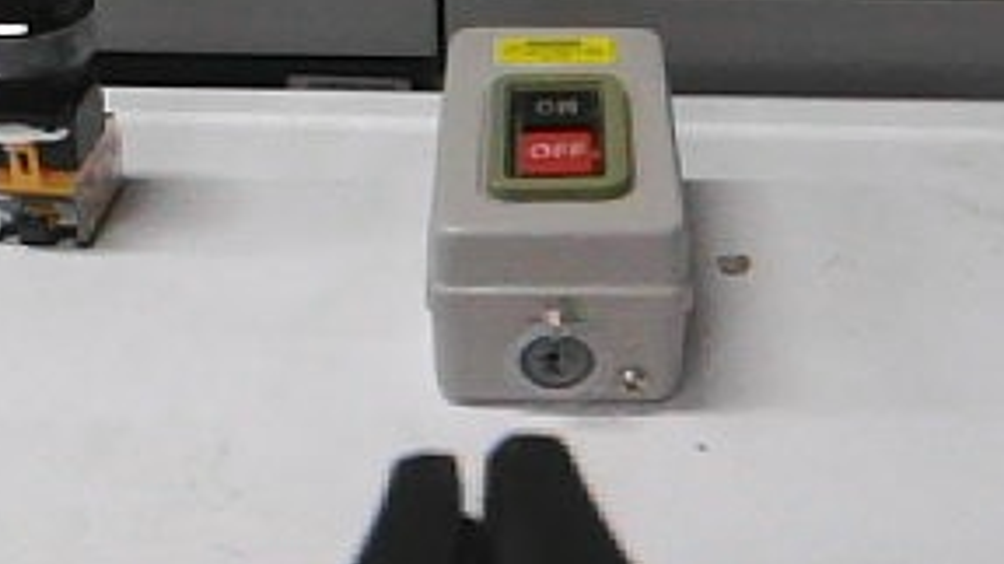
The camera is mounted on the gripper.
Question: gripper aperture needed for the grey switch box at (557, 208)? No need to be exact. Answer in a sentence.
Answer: The real width of the grey switch box at (557, 208) is roughly 6 cm.

